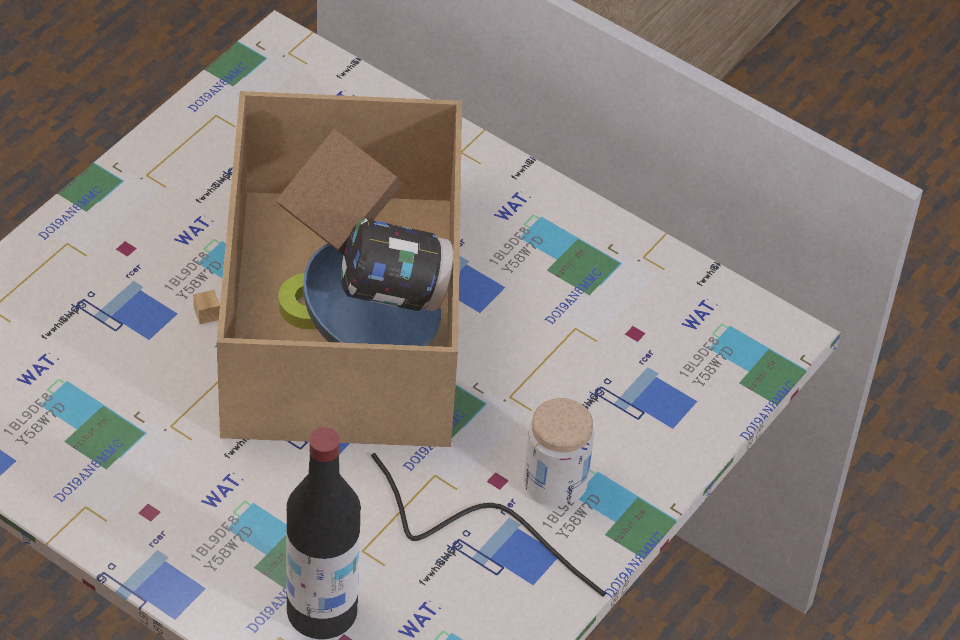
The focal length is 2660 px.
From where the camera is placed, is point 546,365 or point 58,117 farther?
point 58,117

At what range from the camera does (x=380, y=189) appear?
117.91 inches

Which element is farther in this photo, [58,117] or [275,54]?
[58,117]

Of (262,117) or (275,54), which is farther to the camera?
(275,54)

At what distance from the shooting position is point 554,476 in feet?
9.526

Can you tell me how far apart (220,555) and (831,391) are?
35.47 inches

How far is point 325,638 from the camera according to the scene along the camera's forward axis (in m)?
2.823

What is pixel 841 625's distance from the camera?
3.726 metres

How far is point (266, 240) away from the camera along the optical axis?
3.177m

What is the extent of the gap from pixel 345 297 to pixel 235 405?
200 mm

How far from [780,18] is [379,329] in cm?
166.6

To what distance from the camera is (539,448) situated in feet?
9.458

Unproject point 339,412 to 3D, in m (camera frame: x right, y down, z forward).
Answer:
(-0.156, 0.103, 2.950)

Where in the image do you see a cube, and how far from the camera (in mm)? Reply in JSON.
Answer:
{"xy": [206, 306], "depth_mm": 3077}

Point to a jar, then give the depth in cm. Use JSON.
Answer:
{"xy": [558, 452], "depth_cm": 287.7}

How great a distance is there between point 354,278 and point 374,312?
0.137m

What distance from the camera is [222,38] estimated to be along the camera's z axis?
440.9cm

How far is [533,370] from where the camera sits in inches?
121.05

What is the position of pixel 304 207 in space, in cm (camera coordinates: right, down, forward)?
(-19.9, -12.7, 300.9)
